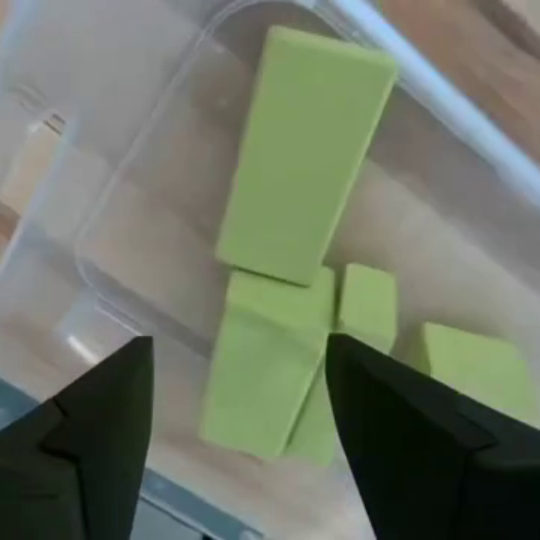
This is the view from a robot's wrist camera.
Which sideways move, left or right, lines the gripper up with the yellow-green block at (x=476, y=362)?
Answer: right
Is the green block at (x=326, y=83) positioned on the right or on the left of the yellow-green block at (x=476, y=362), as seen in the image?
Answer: left
